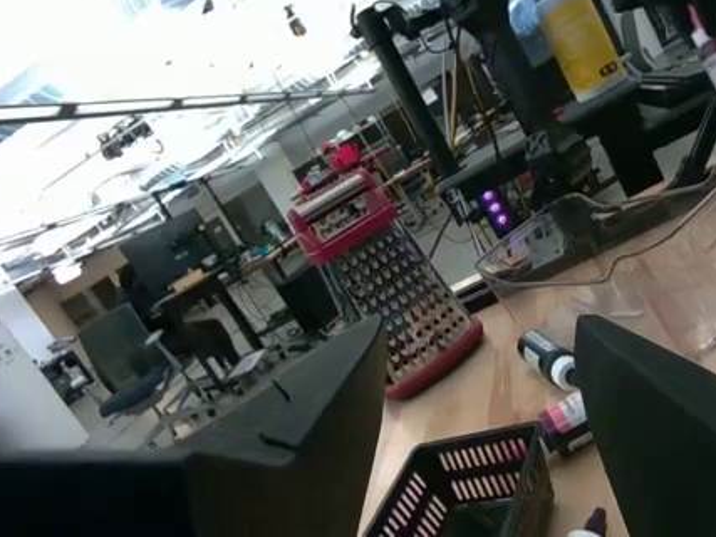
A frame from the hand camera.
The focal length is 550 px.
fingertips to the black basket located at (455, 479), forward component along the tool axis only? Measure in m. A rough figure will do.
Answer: 0.22
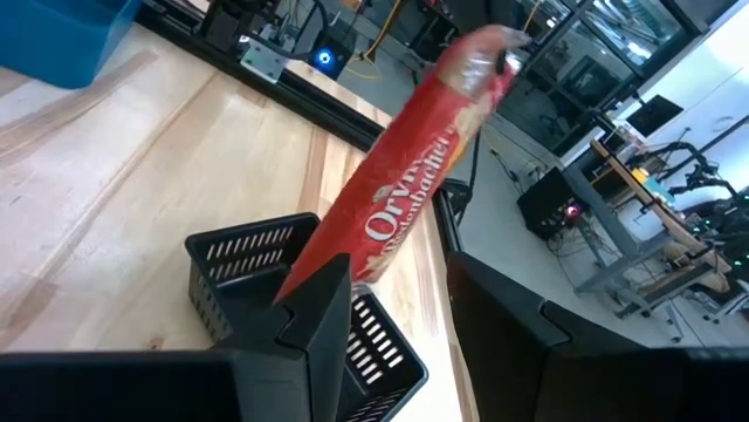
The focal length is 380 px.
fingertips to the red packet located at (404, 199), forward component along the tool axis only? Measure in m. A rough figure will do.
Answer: 0.04
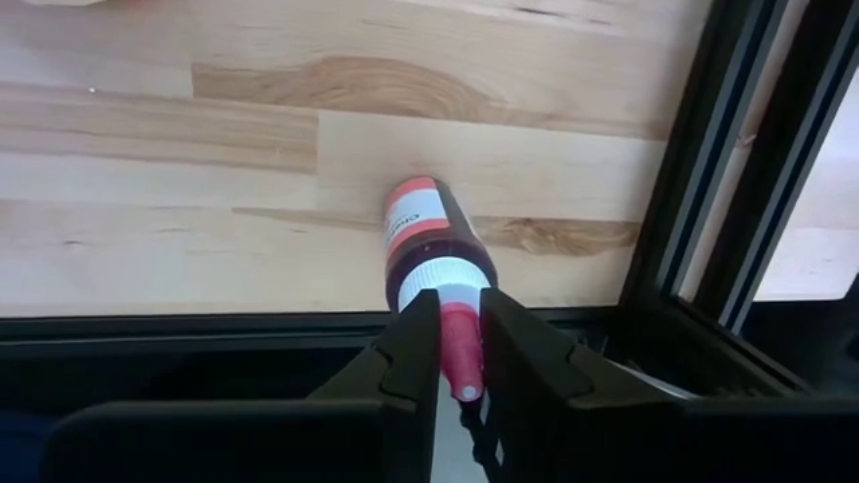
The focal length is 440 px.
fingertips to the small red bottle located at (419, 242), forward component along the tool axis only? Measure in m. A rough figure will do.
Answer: 0.03
